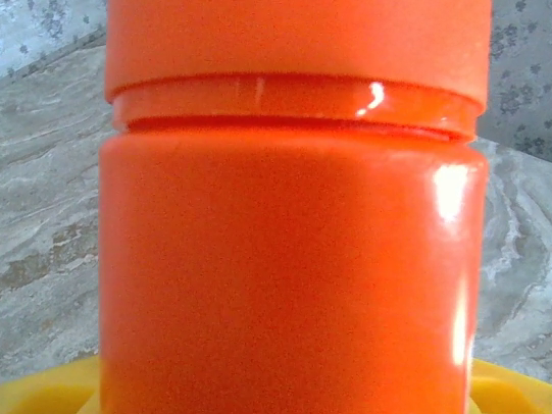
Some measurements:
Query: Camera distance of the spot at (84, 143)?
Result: ~418 mm
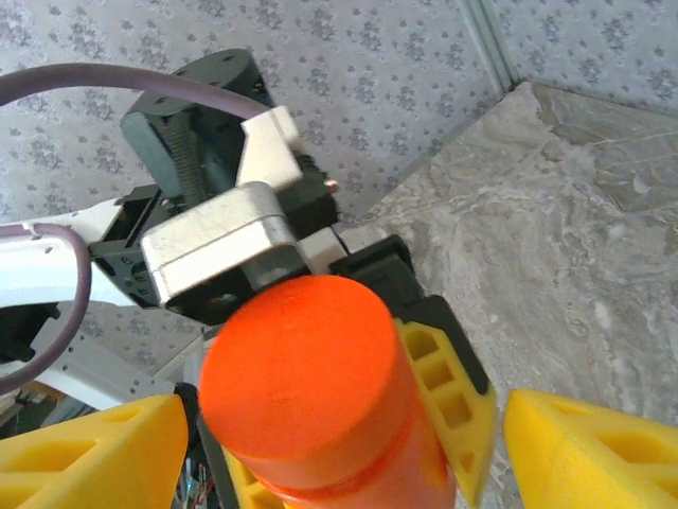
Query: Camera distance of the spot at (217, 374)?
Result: ~98 mm
